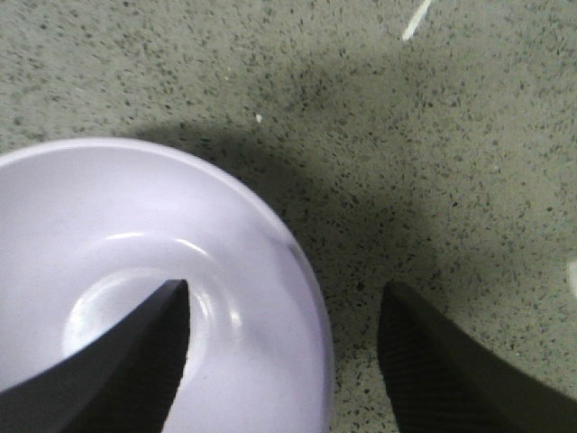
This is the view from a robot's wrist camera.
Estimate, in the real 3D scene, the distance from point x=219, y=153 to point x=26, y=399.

13.4 cm

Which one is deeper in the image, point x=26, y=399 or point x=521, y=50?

point x=521, y=50

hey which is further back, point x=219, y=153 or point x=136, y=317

point x=219, y=153

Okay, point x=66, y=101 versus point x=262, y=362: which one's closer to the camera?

point x=262, y=362

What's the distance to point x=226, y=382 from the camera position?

16.9 cm

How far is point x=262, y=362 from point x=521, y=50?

18.2 cm

